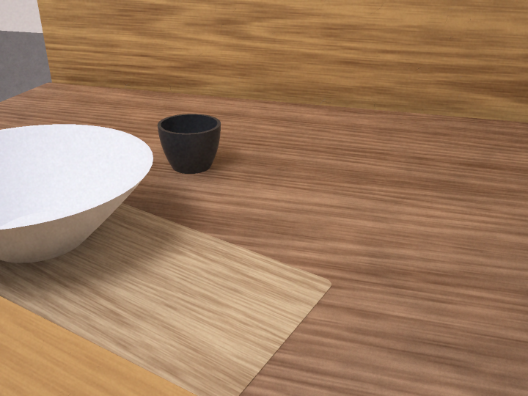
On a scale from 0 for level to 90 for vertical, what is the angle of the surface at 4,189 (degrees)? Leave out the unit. 46
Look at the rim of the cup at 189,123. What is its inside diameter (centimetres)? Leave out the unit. 6.6
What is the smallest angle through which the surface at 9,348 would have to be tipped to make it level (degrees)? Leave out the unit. 0
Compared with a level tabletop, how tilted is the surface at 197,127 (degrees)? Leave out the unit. 82
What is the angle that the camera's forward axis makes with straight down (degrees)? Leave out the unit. 62
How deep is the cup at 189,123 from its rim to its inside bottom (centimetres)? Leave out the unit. 4.7
